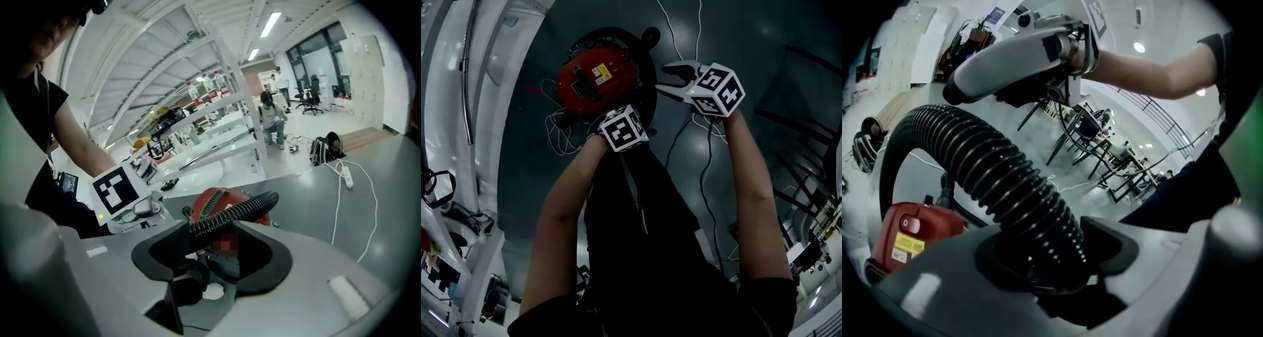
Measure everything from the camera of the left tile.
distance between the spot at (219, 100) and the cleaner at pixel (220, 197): 0.596 m.
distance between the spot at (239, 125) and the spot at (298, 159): 1.003 m.
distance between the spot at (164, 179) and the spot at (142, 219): 1.070 m.
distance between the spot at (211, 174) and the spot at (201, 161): 0.679 m.
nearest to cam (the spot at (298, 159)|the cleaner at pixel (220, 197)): The cleaner at pixel (220, 197).
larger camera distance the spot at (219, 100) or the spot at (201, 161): The spot at (201, 161).
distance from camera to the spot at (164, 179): 1.115 m.
